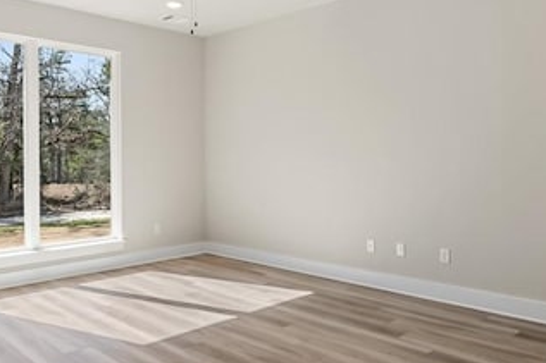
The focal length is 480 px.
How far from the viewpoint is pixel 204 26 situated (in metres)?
5.86

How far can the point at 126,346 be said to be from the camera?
3.10 meters

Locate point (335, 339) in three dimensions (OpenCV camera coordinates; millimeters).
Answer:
(419, 1084, 3233)

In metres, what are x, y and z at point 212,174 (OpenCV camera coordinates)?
(-0.80, -0.08, 6.33)

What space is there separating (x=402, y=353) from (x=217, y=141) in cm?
393

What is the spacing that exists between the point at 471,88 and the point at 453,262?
1.44 m

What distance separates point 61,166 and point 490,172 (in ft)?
13.9

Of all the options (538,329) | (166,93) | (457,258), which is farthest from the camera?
(166,93)

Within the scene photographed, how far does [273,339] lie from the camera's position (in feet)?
10.6

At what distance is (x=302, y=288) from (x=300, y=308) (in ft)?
2.16

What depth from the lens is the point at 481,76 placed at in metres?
3.88

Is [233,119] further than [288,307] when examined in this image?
Yes

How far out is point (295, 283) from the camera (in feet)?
15.7

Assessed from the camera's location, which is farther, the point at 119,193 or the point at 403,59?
the point at 119,193

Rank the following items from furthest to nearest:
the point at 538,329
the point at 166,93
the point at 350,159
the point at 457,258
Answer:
the point at 166,93
the point at 350,159
the point at 457,258
the point at 538,329

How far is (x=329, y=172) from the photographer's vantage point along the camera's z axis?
5.00 meters

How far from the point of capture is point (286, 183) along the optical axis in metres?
5.44

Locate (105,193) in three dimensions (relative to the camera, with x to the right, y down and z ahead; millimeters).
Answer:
(-1960, 150, 5586)

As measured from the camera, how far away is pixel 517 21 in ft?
12.1

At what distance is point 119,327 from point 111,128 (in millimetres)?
2839

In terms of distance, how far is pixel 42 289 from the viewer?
14.7 feet

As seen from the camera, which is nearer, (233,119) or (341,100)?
(341,100)

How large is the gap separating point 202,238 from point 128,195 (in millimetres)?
1264
